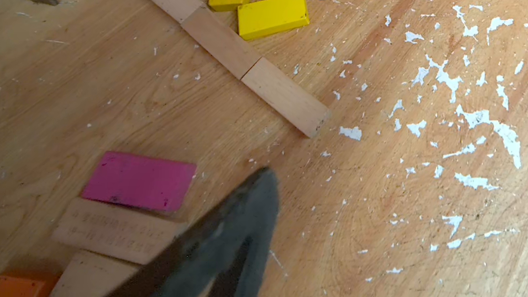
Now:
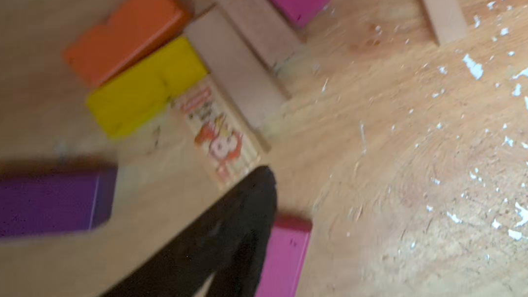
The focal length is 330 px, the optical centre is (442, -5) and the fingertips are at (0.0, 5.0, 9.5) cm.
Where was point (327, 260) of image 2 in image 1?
out of view
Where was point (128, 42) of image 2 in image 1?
out of view
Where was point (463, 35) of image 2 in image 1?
[329, 114]
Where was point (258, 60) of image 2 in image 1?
[137, 267]
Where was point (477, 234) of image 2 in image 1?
[422, 269]
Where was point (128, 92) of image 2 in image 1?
out of view
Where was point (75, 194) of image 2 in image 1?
out of view
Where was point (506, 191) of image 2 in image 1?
[429, 212]
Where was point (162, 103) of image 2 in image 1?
out of view
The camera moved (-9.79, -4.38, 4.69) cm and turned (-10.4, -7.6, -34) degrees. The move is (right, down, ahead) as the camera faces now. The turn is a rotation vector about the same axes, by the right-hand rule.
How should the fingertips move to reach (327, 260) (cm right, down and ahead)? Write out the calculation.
In image 1: out of view, so can't triangulate
Depth ~ 21.3 cm
Right of the camera ~ -7.4 cm
Down from the camera ~ 16.0 cm
Offset = (right, down, depth) - fingertips = (-7.4, 16.0, 21.3) - (0.0, 5.0, 9.5) = (-7.4, 11.0, 11.8) cm
Would closing now pinch that exact spot? no
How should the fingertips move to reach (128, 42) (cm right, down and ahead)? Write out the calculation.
In image 1: out of view, so can't triangulate
Depth ~ 20.3 cm
Right of the camera = (x - centre x) * depth / focal length = (128 - 442) * 20.3 / 330 = -19.3 cm
Down from the camera = (y - centre y) * depth / focal length = (42 - (-5)) * 20.3 / 330 = 2.9 cm
Offset = (right, down, depth) - fingertips = (-19.3, 2.9, 20.3) - (0.0, 5.0, 9.5) = (-19.3, -2.1, 10.8) cm
Would closing now pinch that exact spot? no
